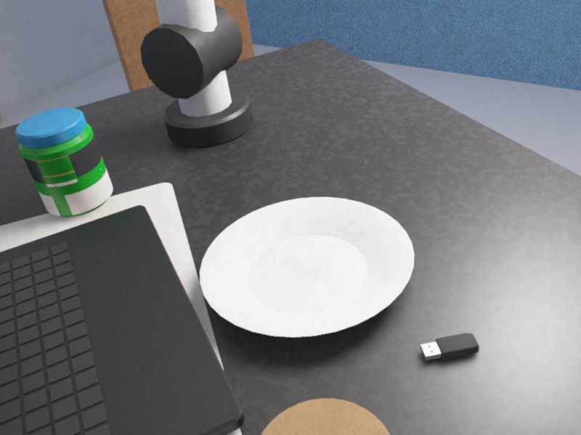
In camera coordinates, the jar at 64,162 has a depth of 0.611 metres.
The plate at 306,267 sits 0.525 metres from the camera.
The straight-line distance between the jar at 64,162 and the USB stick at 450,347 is 0.432 metres.
